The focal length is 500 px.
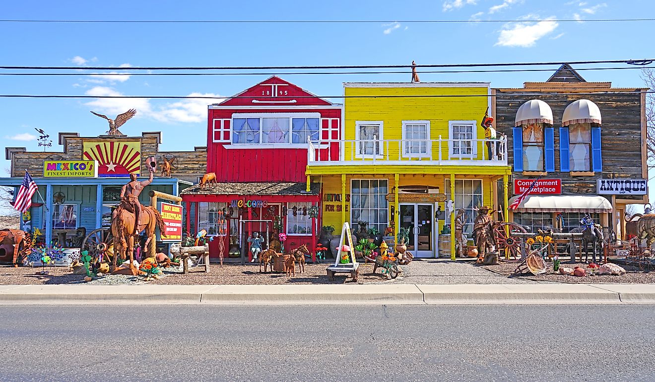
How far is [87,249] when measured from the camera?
16.1 metres

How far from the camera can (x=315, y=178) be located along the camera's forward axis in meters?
18.8

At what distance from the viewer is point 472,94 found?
64.5 feet

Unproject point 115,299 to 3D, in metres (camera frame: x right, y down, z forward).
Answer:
(-4.23, 2.17, 10.02)

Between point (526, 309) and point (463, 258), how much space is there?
9.00 metres

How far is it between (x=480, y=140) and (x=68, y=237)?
1650 centimetres

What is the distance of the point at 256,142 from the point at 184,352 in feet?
47.1

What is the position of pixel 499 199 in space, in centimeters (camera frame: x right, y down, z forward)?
(674, 34, 1970)

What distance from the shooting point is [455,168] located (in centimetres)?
1714

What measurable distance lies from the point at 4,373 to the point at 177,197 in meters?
10.9

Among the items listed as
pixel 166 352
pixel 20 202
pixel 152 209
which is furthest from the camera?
pixel 20 202

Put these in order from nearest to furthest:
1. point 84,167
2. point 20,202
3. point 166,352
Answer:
point 166,352
point 20,202
point 84,167

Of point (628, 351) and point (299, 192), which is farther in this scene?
point (299, 192)

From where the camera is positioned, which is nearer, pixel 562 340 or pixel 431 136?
pixel 562 340

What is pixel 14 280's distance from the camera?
12406mm

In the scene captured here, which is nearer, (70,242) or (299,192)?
(299,192)

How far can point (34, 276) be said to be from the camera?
13117 mm

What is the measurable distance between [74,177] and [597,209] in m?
19.5

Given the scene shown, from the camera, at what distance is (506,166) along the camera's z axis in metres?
17.2

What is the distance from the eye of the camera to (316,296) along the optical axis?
32.9 ft

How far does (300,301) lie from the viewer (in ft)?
32.2

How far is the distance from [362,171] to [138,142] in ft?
33.4

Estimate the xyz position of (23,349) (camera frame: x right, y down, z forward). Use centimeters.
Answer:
(-363, 189, 599)
